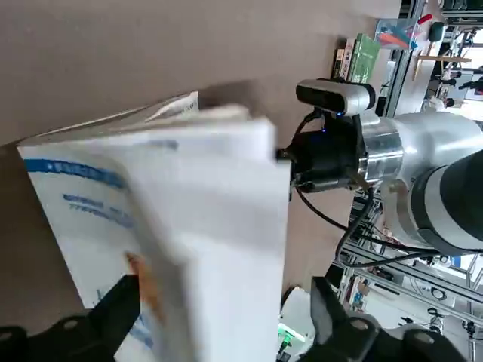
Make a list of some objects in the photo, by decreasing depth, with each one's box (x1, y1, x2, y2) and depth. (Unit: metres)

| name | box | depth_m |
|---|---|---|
| clear plastic bin | [374, 19, 418, 50] | 0.807 |
| green book | [347, 33, 380, 83] | 0.626 |

